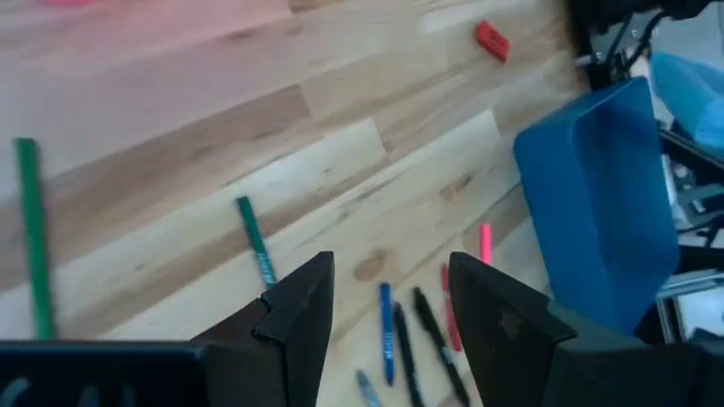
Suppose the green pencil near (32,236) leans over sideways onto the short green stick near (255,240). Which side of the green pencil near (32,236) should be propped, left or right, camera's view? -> Right.
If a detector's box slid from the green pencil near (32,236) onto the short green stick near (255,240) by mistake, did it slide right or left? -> Right.
